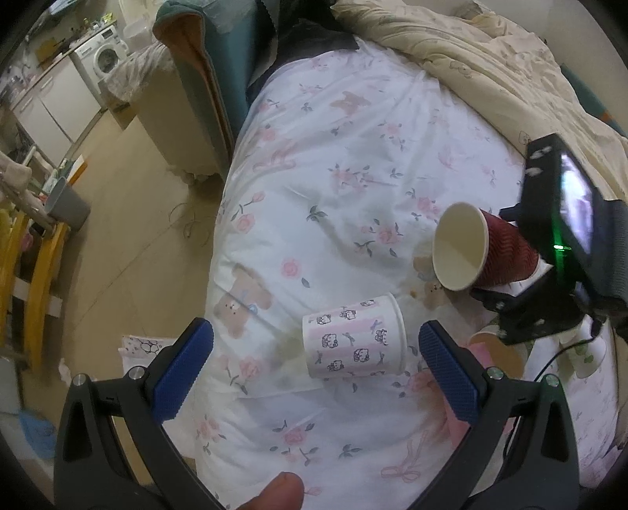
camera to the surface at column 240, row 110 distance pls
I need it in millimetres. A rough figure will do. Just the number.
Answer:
300
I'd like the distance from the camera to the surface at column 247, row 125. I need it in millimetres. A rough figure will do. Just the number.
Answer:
307
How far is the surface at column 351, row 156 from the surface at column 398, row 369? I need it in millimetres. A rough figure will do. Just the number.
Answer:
240
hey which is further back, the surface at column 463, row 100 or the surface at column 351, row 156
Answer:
surface at column 463, row 100
